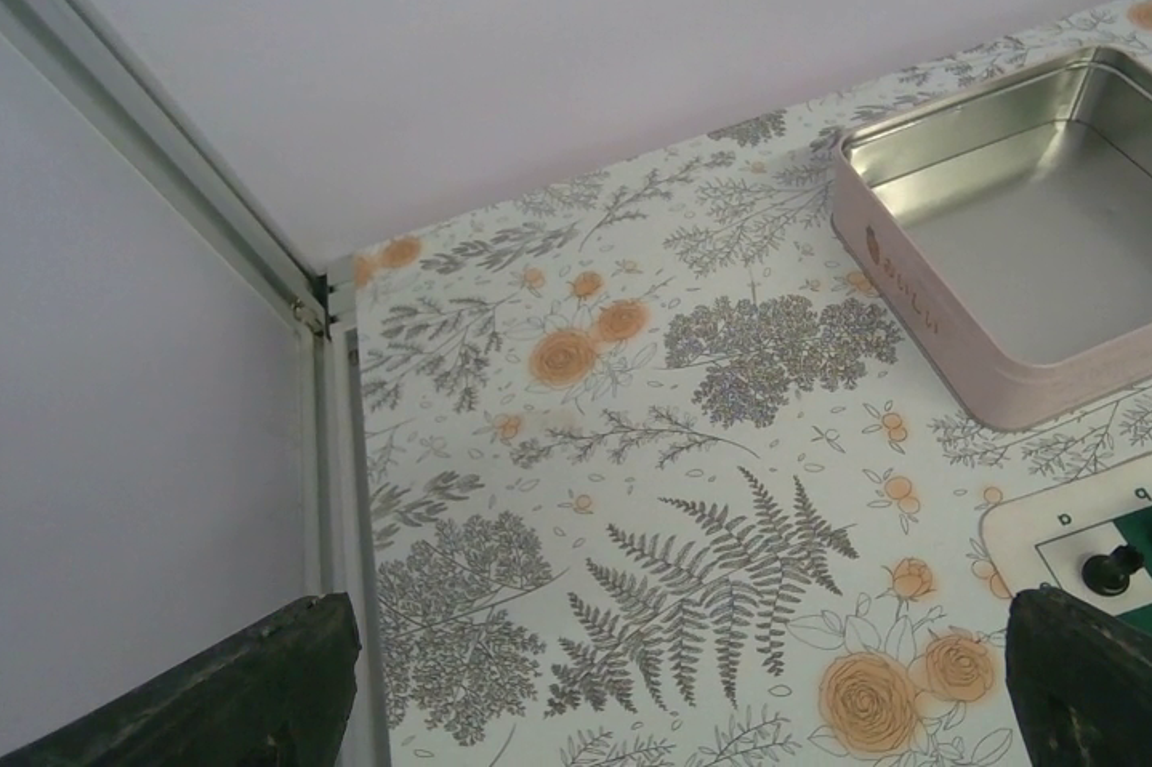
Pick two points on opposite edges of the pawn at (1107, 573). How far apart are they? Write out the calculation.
Real size ≈ 2.6 cm
Endpoints: (1085, 582), (1142, 561)
Size in pixels = √((1142 − 1085)² + (582 − 561)²) = 61 px
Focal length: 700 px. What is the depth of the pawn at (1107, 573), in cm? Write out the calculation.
Depth = focal length × real size / size in pixels = 700 × 2.6 / 61 = 29.8 cm
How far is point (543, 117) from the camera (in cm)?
46.8
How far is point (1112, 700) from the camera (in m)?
0.072
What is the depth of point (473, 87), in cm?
43.8
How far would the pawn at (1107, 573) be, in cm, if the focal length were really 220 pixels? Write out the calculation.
Depth = focal length × real size / size in pixels = 220 × 2.6 / 61 = 9.4 cm
